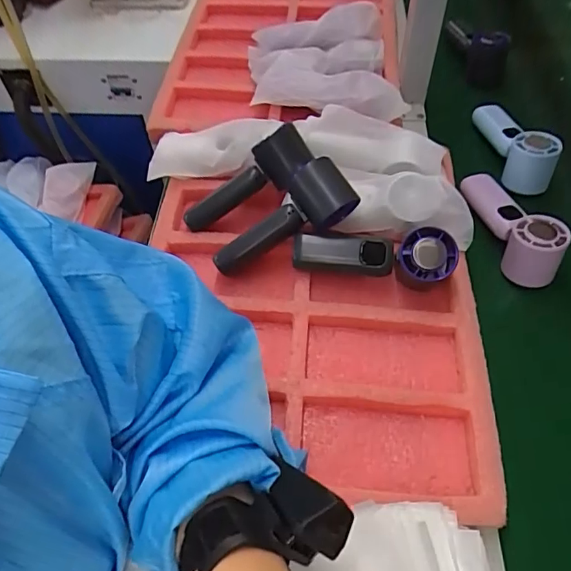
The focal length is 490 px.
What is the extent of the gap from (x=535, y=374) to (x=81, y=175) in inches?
28.79

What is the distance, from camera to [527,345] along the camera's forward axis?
58.3 centimetres

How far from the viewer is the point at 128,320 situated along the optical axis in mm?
291

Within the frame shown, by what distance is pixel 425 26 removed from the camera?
20.73 inches

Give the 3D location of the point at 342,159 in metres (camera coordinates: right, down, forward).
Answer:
(0.062, -0.136, 0.532)

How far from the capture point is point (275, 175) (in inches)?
20.93

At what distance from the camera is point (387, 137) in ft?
1.763

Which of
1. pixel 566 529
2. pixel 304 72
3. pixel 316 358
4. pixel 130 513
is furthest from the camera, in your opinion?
pixel 304 72

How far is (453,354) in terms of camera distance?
45.4 cm

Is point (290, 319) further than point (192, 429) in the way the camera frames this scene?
Yes

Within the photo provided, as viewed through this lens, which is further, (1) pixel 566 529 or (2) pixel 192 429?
(1) pixel 566 529

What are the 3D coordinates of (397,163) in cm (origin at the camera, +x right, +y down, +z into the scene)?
(11.6, -12.7, 51.3)

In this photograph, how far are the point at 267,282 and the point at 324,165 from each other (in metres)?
0.128

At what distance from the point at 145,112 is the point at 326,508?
67.7cm

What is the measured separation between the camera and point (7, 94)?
2.564ft

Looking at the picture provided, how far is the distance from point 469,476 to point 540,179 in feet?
1.127

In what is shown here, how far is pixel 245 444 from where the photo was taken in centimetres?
31.5

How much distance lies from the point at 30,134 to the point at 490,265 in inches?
28.72

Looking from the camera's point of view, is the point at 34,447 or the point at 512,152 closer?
the point at 34,447

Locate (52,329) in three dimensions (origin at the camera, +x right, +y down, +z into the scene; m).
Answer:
(-0.115, 0.021, 0.244)

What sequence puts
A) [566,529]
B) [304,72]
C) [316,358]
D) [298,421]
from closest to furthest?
1. [298,421]
2. [316,358]
3. [566,529]
4. [304,72]

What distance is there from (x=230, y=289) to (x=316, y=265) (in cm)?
9.1

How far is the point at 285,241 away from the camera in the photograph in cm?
50.4
